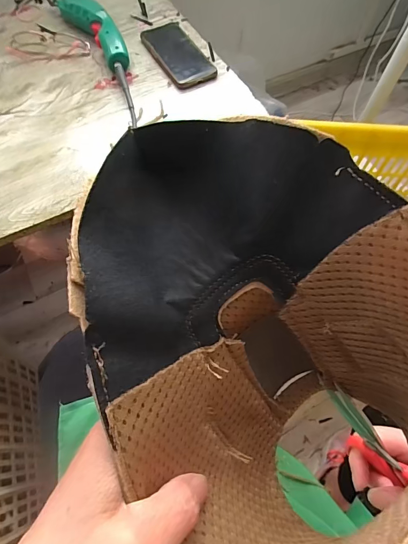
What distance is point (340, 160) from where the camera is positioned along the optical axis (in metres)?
0.16

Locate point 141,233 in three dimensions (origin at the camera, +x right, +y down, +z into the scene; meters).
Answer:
(-0.035, -0.022, 0.190)

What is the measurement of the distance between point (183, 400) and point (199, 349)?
0.087 feet

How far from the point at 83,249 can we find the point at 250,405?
0.429 feet

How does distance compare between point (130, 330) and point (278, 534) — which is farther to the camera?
point (278, 534)

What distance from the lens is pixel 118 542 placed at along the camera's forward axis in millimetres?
120

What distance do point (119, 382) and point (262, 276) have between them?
9.3cm

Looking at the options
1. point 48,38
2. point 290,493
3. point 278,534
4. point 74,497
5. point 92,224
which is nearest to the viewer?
point 74,497

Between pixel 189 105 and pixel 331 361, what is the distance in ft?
1.58

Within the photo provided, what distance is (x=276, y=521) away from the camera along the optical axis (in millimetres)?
191

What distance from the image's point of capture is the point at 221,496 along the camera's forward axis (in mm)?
179

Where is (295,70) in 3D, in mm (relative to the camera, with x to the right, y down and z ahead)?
(389, -856, 1431)

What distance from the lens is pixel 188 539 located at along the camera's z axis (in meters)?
0.16

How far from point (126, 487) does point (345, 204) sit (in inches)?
6.19

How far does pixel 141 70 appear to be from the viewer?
0.59 m

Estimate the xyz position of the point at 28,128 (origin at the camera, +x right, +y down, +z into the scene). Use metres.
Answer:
(-0.272, -0.221, 0.520)

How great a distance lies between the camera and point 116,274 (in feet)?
0.52

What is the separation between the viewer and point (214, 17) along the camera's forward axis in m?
1.05

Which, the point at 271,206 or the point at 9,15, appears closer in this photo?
the point at 271,206

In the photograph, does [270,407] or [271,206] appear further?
[270,407]

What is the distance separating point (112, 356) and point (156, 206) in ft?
0.31

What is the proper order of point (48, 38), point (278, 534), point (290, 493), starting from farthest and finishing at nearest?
point (48, 38) > point (290, 493) > point (278, 534)

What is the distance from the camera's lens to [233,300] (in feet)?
0.63
